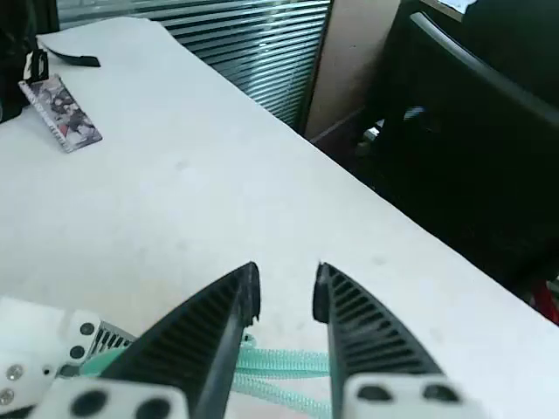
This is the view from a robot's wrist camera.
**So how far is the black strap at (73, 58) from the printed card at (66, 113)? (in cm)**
16.0 centimeters

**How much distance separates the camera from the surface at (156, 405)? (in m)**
0.072 meters

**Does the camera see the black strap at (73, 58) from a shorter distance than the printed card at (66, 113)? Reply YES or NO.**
NO

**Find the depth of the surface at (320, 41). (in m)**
1.349 meters

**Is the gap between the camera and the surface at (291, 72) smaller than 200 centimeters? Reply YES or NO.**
YES

